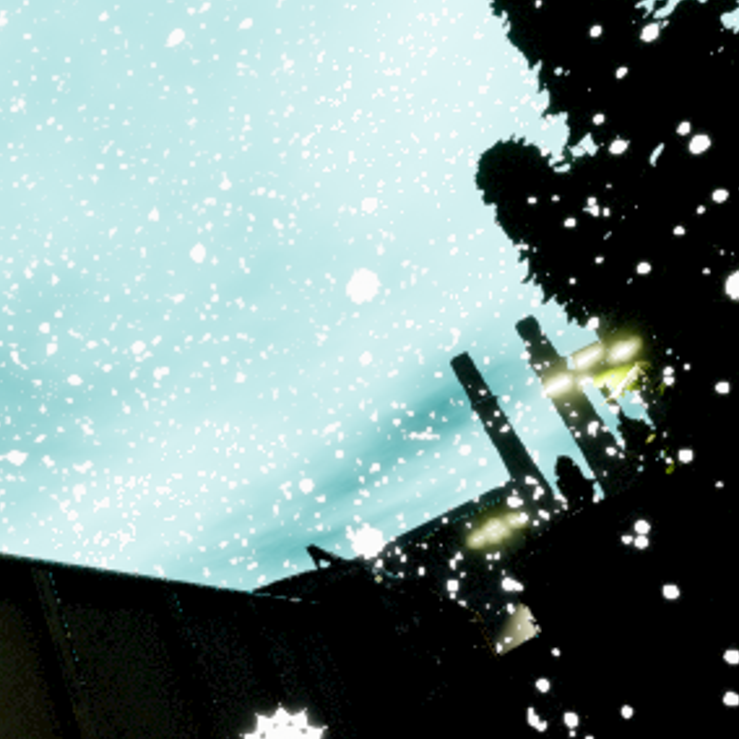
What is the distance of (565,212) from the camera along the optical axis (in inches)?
903

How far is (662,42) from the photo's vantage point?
17100mm

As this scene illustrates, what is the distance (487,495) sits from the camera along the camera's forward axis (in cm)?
5983

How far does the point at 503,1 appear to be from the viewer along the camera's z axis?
19520 millimetres

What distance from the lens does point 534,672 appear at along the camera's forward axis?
2668cm

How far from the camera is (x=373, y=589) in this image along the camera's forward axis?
8893 mm

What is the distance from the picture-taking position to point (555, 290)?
76.0 ft

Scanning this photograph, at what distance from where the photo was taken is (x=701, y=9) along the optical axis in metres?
17.8

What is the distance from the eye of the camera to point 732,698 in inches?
332
